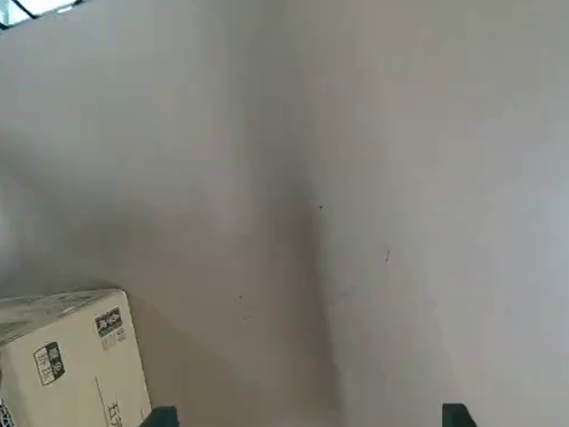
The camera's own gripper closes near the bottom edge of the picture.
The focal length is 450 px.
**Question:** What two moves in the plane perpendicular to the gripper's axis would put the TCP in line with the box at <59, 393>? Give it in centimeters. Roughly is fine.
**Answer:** You'd move 27 cm to the left and 12 cm down.

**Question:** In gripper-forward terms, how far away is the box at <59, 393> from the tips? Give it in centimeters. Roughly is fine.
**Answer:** Looks like 27 cm.

